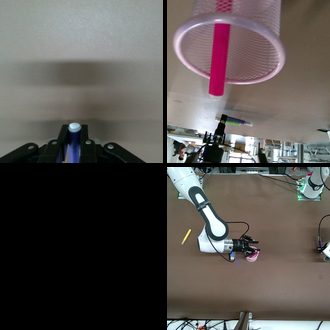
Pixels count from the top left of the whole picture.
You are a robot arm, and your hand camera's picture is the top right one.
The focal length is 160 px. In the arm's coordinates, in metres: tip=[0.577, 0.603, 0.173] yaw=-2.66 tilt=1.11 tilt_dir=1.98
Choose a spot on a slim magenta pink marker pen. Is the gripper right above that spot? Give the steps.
Slim magenta pink marker pen: at (218, 59)
Spot straight below the gripper: (247, 27)
Error right in the image ≈ -0.017 m
Error up in the image ≈ 0.060 m, ignoring height (the point only appears below the landing spot because of the viewpoint)
Image right, in the arm's axes = (cos(yaw), sin(yaw)) = (cos(-2.66), sin(-2.66)) = (-0.886, -0.463)
Image up, in the arm's axes = (-sin(yaw), cos(yaw)) = (0.463, -0.886)
Move = error right · image right + error up · image up = -0.017 · (-0.886, -0.463) + 0.060 · (0.463, -0.886) = (0.043, -0.045) m
Target = tip + move = (0.577, 0.603) + (0.043, -0.045) = (0.620, 0.558) m
Distance to move = √(0.043² + (-0.045)²) = 0.062 m
Lined up (within 0.02 m)? 0.062 ≥ 0.02, so no
